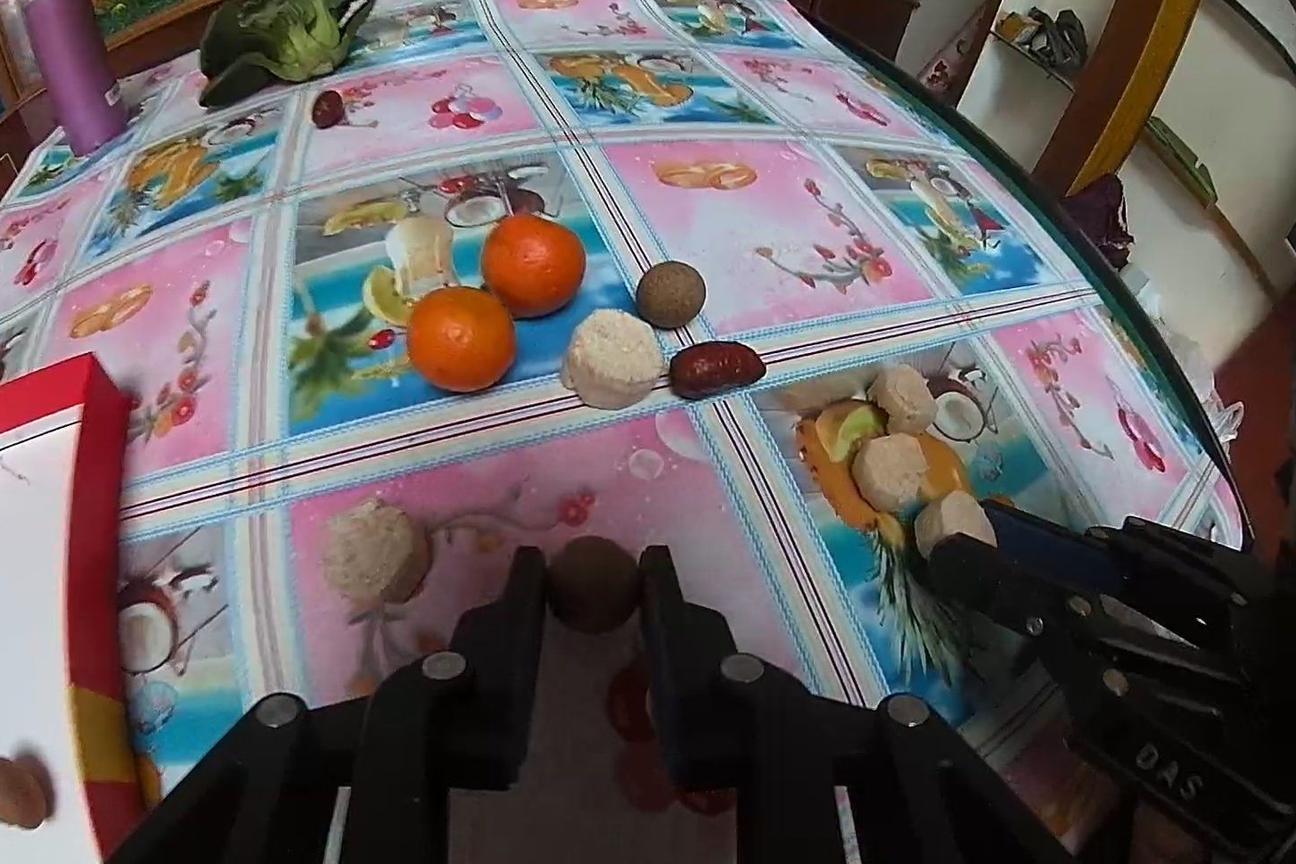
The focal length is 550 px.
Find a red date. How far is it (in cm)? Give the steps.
Pixel: (717, 369)
Opposite edges: (709, 342), (722, 394)
Size in the image = sqrt((722 - 709)^2 + (394 - 342)^2) = 54 px
Actual size ≈ 1.7 cm
Distance = focal length * actual size / size in the image = 550 * 1.7 / 54 = 17.3 cm
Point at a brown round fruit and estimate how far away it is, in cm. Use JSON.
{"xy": [594, 601], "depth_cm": 10.9}
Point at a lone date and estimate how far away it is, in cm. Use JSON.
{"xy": [328, 106], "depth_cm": 24.2}
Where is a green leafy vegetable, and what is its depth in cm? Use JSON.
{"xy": [282, 31], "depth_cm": 24.6}
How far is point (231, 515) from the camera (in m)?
0.136
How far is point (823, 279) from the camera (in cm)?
20.7
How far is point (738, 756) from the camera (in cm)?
6.6
